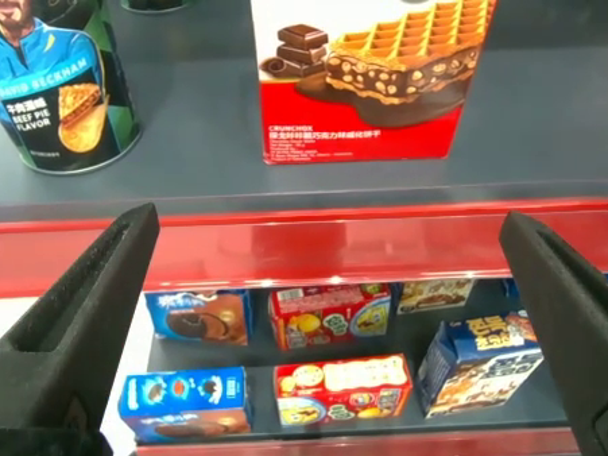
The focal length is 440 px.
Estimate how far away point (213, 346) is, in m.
0.571
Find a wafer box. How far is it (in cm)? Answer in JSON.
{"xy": [370, 61], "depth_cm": 18.3}
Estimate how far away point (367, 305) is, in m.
0.527
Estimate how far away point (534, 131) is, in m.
0.238
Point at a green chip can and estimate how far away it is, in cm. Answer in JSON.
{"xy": [31, 45], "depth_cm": 18.0}
